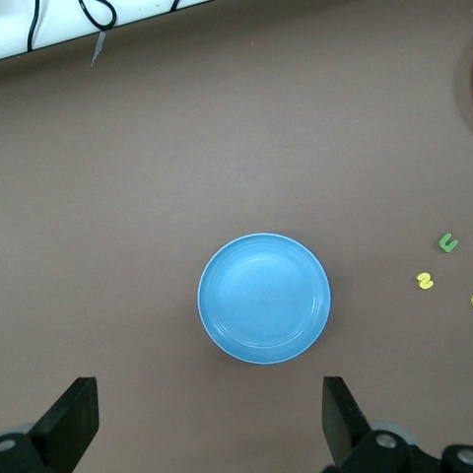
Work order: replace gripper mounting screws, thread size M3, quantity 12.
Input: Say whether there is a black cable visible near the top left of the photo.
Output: Yes, there is.
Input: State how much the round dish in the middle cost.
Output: I can't tell its price from the photo.
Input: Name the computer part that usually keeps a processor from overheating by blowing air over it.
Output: A cooling fan.
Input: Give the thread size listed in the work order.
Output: The thread size listed is M3.
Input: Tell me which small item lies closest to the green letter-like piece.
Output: A small yellow piece lies next to the green one, just below and to its left.
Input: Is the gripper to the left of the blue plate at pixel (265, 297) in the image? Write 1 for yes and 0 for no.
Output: 1
